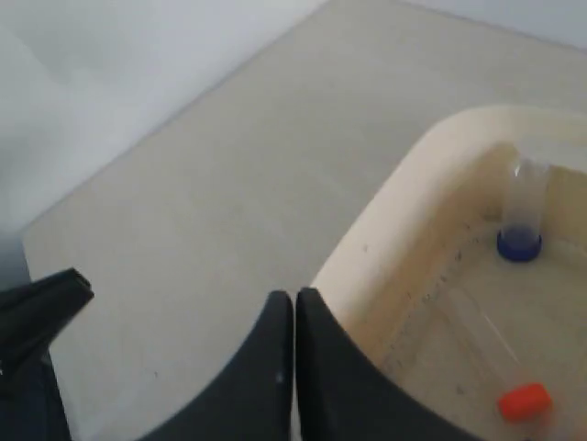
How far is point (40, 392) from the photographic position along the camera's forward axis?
0.488 m

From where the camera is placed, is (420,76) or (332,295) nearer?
(332,295)

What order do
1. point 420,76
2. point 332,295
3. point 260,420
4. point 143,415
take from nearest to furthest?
point 260,420 → point 332,295 → point 143,415 → point 420,76

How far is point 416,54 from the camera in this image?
638 mm

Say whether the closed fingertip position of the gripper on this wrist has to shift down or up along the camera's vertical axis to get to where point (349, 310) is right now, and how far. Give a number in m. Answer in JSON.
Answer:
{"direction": "down", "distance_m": 0.050}

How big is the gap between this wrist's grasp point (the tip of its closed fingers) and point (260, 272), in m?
0.377

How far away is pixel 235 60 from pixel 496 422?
0.623 metres

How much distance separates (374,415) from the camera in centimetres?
6.6

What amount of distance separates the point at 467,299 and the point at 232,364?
1.166 feet

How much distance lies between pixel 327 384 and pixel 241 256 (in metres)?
0.442

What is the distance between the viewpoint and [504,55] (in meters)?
0.578

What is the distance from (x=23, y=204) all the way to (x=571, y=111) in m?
0.728

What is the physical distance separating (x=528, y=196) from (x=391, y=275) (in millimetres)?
123

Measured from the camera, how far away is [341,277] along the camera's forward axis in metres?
0.320

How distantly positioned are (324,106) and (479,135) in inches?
12.96

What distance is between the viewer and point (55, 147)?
2.173ft

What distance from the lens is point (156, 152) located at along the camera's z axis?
0.704 m

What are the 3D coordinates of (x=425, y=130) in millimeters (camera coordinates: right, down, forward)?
(159, -84, 542)

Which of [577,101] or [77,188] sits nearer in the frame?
[577,101]

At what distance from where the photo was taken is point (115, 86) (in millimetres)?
661

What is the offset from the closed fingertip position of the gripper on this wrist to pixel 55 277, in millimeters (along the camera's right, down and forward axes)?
(-148, 16, 166)

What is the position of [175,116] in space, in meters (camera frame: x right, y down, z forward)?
(-0.191, -0.139, 0.744)

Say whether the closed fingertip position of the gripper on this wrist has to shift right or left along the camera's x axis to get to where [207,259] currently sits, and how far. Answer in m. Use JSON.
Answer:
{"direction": "left", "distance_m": 0.098}

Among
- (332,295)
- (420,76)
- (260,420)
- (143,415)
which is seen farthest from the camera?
(420,76)

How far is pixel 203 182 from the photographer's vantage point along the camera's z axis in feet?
2.039

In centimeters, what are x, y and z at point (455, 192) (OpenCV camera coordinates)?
(13.5, -0.7, 37.4)
